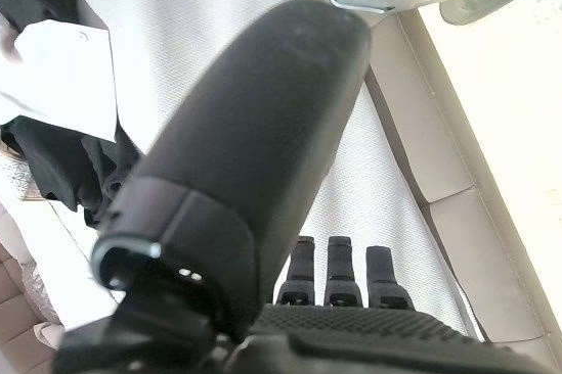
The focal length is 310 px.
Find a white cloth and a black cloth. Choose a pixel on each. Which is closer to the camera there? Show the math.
White cloth: at (50, 72), depth ≈ 35.3 cm
Black cloth: at (78, 168), depth ≈ 41.9 cm
Compare the depths: 35.3 < 41.9
Closer to the camera: white cloth
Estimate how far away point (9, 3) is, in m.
0.34
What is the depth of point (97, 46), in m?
0.35
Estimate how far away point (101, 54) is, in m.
0.36
